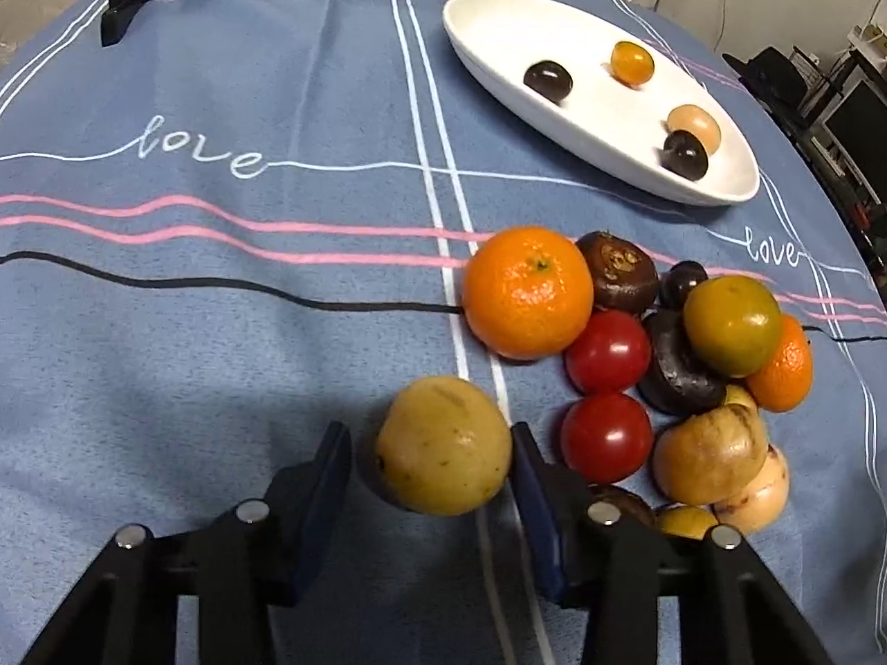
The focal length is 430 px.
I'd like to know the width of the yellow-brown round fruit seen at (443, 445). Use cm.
approximately 3.6 cm
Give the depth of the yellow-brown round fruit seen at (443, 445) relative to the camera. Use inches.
approximately 4.0 in
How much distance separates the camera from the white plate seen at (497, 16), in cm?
approximately 26.9 cm
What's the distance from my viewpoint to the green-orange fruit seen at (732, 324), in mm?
approximately 121 mm
